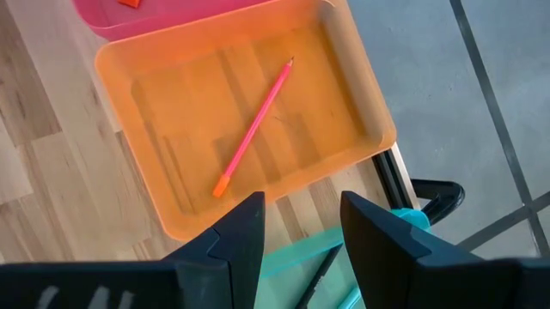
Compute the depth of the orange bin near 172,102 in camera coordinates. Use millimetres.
roughly 314 millimetres
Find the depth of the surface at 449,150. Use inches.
roughly 57.2 inches
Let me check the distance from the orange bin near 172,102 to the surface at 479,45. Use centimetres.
roughly 184.2 centimetres
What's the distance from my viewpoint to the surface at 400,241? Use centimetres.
roughly 6.7 centimetres
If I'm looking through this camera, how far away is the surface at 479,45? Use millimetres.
roughly 1553 millimetres
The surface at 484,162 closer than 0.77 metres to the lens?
nope
